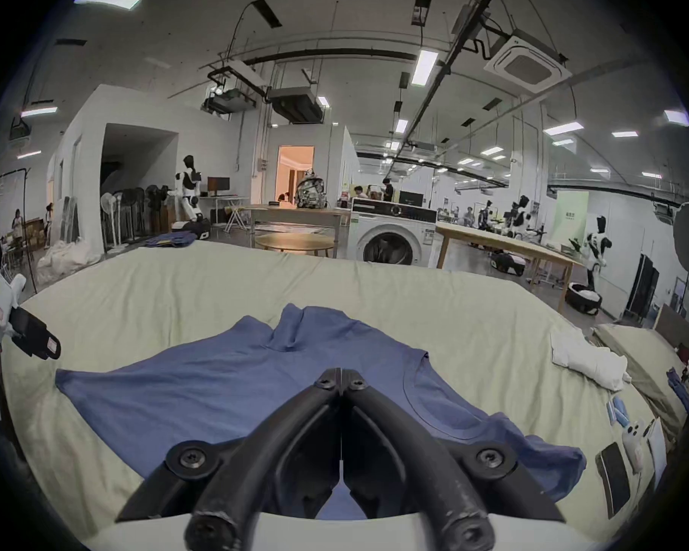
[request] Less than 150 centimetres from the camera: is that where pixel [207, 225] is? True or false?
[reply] false
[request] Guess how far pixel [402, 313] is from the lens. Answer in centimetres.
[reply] ~53.0 centimetres
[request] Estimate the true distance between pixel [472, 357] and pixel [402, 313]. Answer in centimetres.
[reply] ~20.7 centimetres
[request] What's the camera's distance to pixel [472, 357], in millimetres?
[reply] ~376 millimetres
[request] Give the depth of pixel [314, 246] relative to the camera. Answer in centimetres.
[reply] ~171.2 centimetres
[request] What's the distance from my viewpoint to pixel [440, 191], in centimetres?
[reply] ~675.3 centimetres
